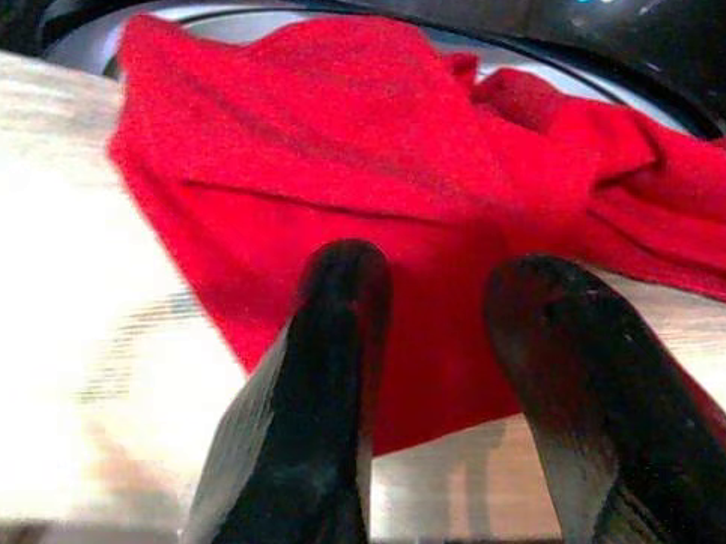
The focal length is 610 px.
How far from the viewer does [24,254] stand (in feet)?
0.388

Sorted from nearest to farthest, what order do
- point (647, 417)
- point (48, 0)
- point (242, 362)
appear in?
point (647, 417) < point (242, 362) < point (48, 0)

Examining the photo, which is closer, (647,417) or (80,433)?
(647,417)

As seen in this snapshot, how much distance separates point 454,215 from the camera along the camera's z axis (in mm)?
125

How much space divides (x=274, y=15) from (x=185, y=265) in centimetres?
41.2

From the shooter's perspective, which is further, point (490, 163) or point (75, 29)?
point (75, 29)

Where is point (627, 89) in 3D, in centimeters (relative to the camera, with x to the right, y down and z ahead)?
(20.8, -14.4, 46.1)

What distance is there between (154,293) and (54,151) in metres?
0.044

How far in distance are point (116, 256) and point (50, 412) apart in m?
0.030

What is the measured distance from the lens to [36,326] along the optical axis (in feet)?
0.369

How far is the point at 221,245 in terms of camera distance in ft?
0.392

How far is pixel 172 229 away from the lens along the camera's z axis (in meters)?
0.120

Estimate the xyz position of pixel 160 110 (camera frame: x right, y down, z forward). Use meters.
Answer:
(-0.043, -0.034, 0.129)

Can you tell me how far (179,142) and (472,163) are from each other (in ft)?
0.203

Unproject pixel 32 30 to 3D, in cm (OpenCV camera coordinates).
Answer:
(-19.1, -14.0, 35.3)

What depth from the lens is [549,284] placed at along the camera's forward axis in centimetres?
8.2

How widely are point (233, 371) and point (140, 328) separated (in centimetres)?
1.9

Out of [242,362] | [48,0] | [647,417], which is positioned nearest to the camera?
[647,417]

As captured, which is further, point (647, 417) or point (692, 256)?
point (692, 256)

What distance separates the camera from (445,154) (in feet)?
0.435

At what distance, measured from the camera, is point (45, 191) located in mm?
125

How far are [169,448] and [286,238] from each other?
0.144 feet

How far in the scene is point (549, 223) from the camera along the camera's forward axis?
0.131m
